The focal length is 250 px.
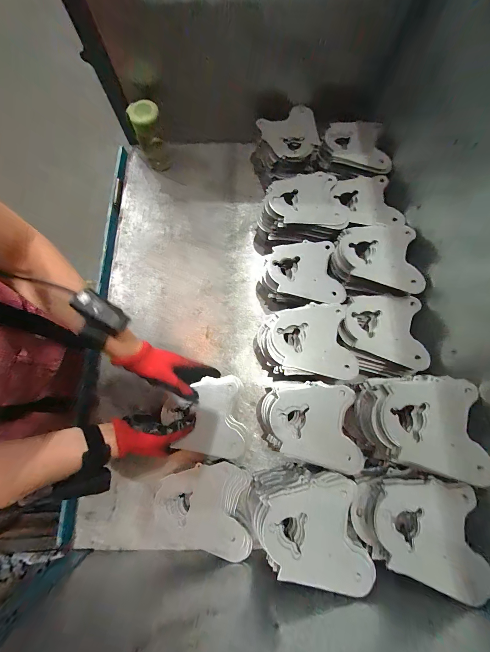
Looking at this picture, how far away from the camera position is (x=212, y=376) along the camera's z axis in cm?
46.9

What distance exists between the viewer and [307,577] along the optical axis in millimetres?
332

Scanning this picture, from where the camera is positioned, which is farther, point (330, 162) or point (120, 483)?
point (330, 162)

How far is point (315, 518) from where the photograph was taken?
1.160ft

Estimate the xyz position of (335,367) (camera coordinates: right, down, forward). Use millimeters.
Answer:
(154, 70, 421)

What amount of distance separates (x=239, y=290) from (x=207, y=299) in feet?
0.25

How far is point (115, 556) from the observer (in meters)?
0.43

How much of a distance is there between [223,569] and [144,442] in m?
0.24

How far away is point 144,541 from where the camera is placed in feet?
1.46

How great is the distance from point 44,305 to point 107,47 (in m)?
0.53

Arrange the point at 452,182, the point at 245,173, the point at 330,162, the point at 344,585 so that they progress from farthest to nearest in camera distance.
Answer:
the point at 245,173
the point at 330,162
the point at 452,182
the point at 344,585

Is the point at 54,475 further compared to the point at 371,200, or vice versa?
the point at 371,200

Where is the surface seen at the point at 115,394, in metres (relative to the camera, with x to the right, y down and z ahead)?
(-0.261, 0.138, 0.502)

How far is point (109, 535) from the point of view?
450 millimetres

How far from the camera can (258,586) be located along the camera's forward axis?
1.165ft

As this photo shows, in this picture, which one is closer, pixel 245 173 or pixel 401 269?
pixel 401 269

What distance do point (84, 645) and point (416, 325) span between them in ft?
2.05

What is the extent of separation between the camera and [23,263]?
30.1 cm

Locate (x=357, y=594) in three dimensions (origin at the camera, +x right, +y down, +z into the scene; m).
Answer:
(0.150, 0.358, 0.331)

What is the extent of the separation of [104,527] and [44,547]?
16.0 cm

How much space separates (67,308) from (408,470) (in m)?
0.55

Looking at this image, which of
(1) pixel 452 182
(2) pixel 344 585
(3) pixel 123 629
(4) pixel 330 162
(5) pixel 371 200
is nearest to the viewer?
(3) pixel 123 629

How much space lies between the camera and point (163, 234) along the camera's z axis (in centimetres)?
60.6
